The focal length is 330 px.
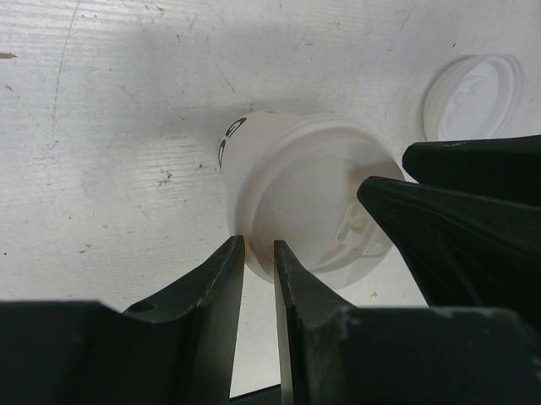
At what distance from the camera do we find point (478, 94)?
28.4 cm

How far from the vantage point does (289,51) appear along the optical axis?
0.231m

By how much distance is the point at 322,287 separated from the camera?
8.9 centimetres

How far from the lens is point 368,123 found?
0.277 metres

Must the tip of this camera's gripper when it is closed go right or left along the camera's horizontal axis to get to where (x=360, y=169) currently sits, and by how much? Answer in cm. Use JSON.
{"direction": "right", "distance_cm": 4.5}

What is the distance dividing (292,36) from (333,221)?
146 mm

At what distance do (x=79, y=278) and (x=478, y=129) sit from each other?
0.369 metres

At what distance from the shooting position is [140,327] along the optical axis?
42 millimetres

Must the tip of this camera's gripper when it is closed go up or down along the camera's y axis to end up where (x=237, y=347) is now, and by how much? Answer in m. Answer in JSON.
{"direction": "down", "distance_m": 0.127}

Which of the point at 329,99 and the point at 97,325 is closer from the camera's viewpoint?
the point at 97,325

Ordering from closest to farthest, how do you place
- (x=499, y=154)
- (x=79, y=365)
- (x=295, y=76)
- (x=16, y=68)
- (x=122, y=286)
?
(x=79, y=365) → (x=499, y=154) → (x=16, y=68) → (x=295, y=76) → (x=122, y=286)

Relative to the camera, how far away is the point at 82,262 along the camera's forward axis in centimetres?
24.6

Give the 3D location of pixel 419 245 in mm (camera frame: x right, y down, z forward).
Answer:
(54, 14, 119)

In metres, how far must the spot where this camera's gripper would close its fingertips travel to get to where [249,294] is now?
0.177

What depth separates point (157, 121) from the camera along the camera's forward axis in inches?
8.74

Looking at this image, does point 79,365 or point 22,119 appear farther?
point 22,119

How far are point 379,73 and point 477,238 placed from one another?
0.674 feet

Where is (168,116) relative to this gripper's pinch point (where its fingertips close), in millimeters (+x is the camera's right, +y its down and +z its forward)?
(-62, -77, 74)

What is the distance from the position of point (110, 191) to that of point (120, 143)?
0.116 feet

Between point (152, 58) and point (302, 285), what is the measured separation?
181mm

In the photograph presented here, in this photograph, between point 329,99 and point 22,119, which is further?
point 329,99

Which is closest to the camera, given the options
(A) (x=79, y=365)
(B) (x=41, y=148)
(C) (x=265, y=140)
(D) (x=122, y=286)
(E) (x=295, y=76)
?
(A) (x=79, y=365)

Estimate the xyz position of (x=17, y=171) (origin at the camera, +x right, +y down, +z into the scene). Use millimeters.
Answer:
(-158, -22, 207)

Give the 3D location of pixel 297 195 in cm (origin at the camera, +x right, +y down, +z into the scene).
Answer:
(1.2, -0.5, 14.0)

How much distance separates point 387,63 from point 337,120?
157mm

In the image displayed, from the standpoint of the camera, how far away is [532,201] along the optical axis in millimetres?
112

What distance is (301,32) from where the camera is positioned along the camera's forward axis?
228mm
